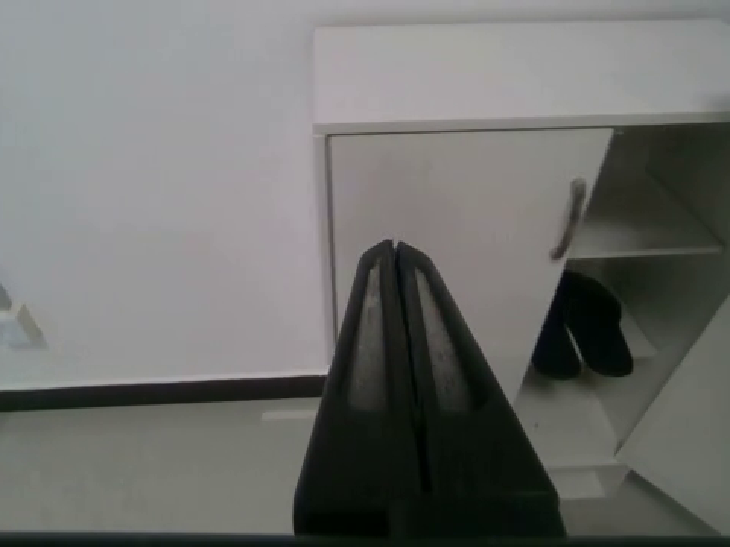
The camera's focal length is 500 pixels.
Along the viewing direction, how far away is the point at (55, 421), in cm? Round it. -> 107 cm.
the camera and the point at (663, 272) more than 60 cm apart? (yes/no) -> Yes.
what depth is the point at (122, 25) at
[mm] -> 605 mm.
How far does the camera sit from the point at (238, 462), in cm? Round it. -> 102 cm.
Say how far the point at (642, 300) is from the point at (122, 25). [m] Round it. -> 0.86 m.
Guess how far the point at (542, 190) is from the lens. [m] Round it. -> 0.47 m.
